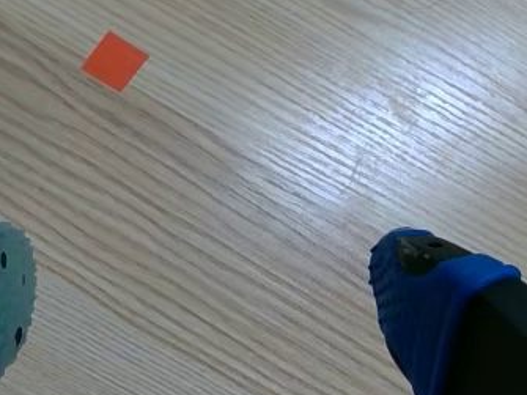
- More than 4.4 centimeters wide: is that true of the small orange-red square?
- no
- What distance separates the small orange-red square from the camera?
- around 25.4 centimeters
